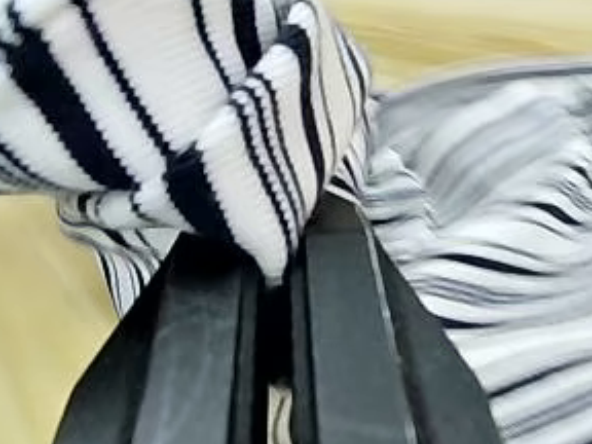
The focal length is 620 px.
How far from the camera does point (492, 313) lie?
177mm

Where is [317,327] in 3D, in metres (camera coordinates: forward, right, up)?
(0.065, 0.002, -0.011)

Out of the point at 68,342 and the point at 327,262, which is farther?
the point at 68,342

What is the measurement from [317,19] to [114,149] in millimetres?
33

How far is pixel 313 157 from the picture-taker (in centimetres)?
7.9

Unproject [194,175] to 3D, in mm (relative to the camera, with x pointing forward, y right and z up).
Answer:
(70, -11, 5)

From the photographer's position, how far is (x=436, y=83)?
0.275 m

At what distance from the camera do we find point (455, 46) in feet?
1.169

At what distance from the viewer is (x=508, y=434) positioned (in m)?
0.154

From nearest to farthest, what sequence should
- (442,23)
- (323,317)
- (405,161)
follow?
(323,317) → (405,161) → (442,23)

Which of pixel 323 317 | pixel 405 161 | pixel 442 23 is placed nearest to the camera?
pixel 323 317

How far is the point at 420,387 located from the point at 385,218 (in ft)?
0.506

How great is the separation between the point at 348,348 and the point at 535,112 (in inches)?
7.85

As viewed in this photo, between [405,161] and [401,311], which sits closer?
[401,311]

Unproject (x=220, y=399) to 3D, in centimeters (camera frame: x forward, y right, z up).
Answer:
(6.2, -0.7, -1.7)

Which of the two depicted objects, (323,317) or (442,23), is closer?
(323,317)

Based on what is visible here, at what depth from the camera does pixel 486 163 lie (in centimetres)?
22.6

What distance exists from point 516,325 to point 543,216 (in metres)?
0.041

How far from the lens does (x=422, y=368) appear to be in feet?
0.212

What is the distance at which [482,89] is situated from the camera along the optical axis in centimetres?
25.9

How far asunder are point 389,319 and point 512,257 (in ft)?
0.433

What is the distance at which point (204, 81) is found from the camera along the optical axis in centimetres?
7.4

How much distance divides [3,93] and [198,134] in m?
0.023
